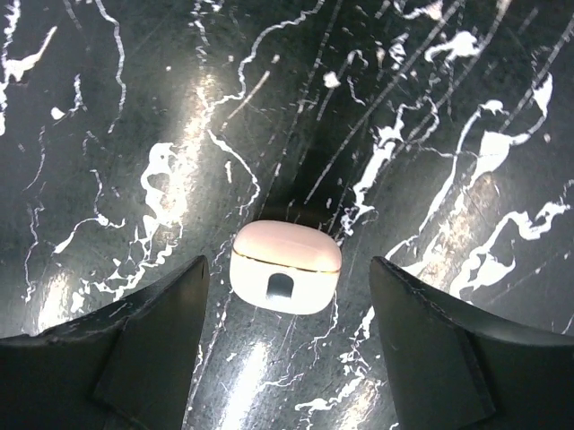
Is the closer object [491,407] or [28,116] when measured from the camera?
[491,407]

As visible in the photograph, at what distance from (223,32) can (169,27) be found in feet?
0.081

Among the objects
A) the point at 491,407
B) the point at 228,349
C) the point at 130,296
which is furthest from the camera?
the point at 228,349

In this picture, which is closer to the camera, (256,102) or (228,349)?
(256,102)

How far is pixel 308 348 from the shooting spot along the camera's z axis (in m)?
0.205

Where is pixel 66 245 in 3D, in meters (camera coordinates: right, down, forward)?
(-0.128, 0.016, 0.200)

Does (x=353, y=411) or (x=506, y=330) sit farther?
(x=353, y=411)

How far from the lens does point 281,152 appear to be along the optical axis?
169mm

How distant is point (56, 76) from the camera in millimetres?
168

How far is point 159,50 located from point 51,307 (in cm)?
16.9

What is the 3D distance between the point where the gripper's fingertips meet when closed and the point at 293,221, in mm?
36

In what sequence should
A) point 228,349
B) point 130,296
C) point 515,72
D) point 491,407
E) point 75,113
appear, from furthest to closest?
point 228,349
point 75,113
point 515,72
point 130,296
point 491,407

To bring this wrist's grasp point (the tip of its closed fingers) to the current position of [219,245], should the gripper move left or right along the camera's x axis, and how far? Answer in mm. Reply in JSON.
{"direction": "left", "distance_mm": 37}

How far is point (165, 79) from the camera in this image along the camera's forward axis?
163mm

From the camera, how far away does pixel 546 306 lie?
0.595ft

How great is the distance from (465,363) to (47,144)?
0.677ft

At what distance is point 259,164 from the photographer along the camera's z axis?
172mm

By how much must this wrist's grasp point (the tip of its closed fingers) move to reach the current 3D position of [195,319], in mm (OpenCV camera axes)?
(-33, 18, -19)

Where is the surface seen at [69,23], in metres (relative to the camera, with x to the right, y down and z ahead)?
(-0.101, -0.090, 0.159)

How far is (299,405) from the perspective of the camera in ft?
0.725

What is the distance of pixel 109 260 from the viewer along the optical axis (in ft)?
0.655

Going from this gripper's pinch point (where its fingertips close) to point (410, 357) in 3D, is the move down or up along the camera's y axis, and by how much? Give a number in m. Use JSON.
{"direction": "down", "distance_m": 0.020}

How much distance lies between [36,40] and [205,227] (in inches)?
4.65

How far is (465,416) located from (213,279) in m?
0.149

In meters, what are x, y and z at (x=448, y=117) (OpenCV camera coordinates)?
(0.071, -0.045, 0.156)

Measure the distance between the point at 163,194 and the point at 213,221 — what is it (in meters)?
0.030

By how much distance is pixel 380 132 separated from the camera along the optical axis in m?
0.161
